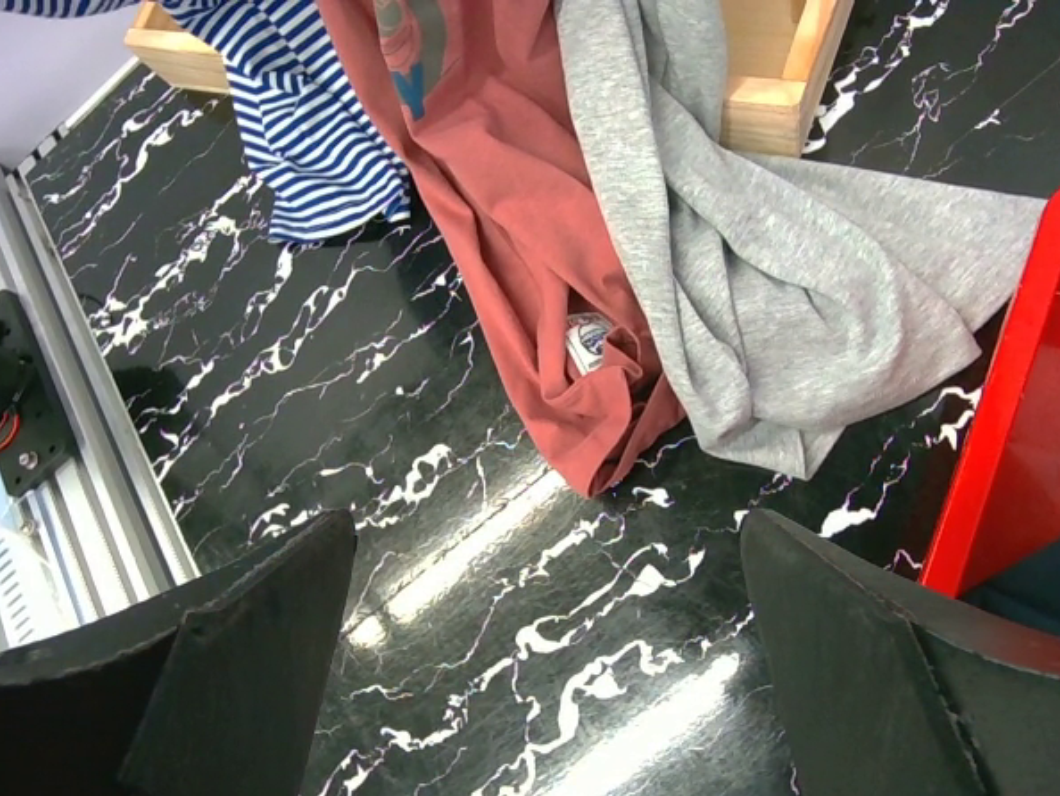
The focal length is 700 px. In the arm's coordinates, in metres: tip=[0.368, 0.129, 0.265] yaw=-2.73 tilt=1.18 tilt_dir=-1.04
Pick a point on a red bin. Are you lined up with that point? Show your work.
Red bin: pixel (1037, 473)
Going straight down, the gripper lands at: (688, 598)
Gap right in the image ≈ 0.175 m
Gap up in the image ≈ 0.054 m
Image right, in the arm's axes = (cos(yaw), sin(yaw)) = (cos(-2.73), sin(-2.73)) = (-0.916, -0.400)
Image up, in the arm's axes = (-sin(yaw), cos(yaw)) = (0.400, -0.916)
Move = gap right × image right + gap up × image up = 0.175 × (-0.916, -0.400) + 0.054 × (0.400, -0.916) = (-0.139, -0.119) m
Target = tip + move = (0.368, 0.129) + (-0.139, -0.119) = (0.229, 0.010) m
Distance to move = √((-0.139)² + (-0.119)²) = 0.183 m
Lined up (within 0.02 m)? 0.183 ≥ 0.02, so no
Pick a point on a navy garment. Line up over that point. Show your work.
Navy garment: pixel (336, 177)
Going straight down, the gripper lands at: (688, 598)
Gap right in the image ≈ -0.230 m
Gap up in the image ≈ 0.302 m
Image right, in the arm's axes = (cos(yaw), sin(yaw)) = (cos(-2.73), sin(-2.73)) = (-0.916, -0.400)
Image up, in the arm's axes = (-sin(yaw), cos(yaw)) = (0.400, -0.916)
Move = gap right × image right + gap up × image up = -0.230 × (-0.916, -0.400) + 0.302 × (0.400, -0.916) = (0.331, -0.185) m
Target = tip + move = (0.368, 0.129) + (0.331, -0.185) = (0.699, -0.056) m
Distance to move = √(0.331² + (-0.185)²) = 0.379 m
Lined up before moving (within 0.02 m)? 0.379 ≥ 0.02, so no
